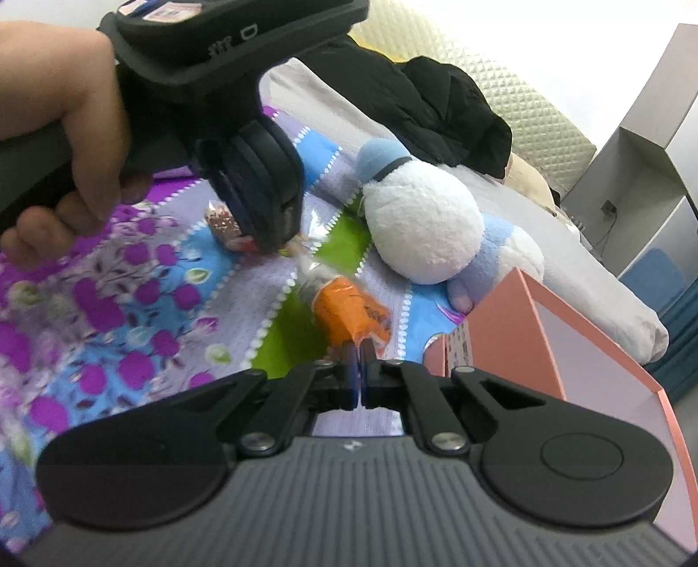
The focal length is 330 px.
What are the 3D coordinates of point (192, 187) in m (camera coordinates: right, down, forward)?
(-0.157, -0.095, 0.290)

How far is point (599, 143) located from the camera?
1.43 meters

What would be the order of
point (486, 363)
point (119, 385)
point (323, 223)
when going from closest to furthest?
point (119, 385) < point (486, 363) < point (323, 223)

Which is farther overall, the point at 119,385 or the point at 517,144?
the point at 517,144

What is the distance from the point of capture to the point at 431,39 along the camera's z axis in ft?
4.28

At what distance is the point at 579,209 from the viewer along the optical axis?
1663mm

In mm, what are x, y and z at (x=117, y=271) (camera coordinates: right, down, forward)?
(-163, -7, 188)

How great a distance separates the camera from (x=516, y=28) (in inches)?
47.21

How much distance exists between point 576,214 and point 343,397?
2.21 m

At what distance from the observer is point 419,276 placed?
345 millimetres

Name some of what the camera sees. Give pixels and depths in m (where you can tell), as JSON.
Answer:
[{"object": "red snack packet", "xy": [226, 227]}, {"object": "orange snack packet", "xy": [349, 311], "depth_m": 0.173}, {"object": "open pink box", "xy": [546, 341]}]

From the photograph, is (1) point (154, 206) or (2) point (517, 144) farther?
(2) point (517, 144)

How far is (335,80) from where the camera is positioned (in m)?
0.52

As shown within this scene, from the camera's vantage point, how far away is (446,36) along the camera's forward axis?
1.28 metres

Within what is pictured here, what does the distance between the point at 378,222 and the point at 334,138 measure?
0.554 ft

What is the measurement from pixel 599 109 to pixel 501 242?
1.94 m

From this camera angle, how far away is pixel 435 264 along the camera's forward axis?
333mm

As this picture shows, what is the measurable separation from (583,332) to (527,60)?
1828mm
